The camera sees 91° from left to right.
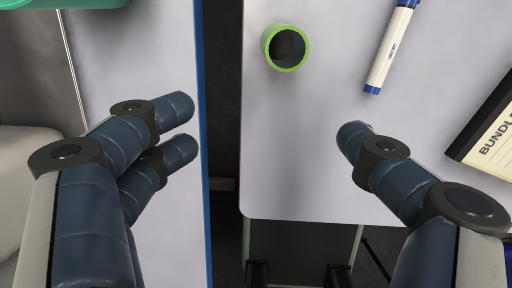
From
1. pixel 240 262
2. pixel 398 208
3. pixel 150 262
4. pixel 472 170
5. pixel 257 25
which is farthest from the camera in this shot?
pixel 240 262

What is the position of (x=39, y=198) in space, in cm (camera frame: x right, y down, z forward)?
(-4.9, 1.2, 5.7)

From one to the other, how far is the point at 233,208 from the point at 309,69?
111.3 cm

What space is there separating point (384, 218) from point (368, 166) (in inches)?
12.47

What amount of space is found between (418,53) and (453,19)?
0.04 meters

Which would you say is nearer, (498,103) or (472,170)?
(498,103)

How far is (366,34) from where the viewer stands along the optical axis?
0.27m

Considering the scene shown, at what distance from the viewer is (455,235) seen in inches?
2.49

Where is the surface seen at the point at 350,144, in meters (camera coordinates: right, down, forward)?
(0.042, 0.000, 0.113)

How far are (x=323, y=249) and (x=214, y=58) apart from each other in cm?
89.8

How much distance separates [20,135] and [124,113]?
0.899 feet

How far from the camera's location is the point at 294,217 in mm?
371

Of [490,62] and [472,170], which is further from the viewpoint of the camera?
[472,170]

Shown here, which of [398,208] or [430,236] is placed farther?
[398,208]

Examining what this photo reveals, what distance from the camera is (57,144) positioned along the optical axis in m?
0.07

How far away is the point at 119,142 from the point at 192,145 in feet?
0.15

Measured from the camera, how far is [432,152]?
323mm

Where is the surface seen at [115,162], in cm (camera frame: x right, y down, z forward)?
(-4.4, 0.6, 8.0)

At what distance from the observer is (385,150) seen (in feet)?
0.33

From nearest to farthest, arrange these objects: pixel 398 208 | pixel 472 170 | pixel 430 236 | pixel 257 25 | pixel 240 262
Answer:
pixel 430 236, pixel 398 208, pixel 257 25, pixel 472 170, pixel 240 262

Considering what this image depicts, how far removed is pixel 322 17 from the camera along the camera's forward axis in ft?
0.87

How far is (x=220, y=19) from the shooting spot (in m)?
0.96

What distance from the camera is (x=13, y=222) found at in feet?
0.81
